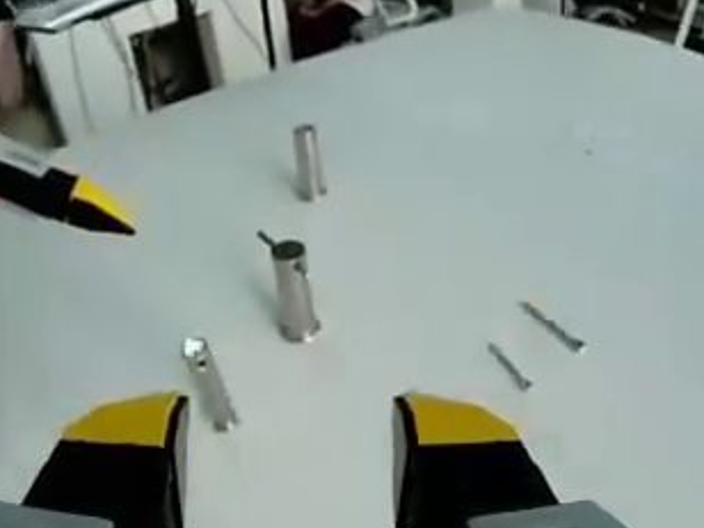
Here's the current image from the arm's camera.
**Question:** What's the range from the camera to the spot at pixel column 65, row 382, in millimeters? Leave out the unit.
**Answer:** 264

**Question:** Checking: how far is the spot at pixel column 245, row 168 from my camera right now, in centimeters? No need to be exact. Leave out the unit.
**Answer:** 46

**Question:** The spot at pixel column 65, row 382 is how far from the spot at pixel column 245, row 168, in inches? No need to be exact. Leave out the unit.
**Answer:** 11

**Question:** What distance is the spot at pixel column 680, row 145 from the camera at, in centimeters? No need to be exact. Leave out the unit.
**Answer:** 45

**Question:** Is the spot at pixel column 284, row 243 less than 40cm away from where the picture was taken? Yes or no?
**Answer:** yes

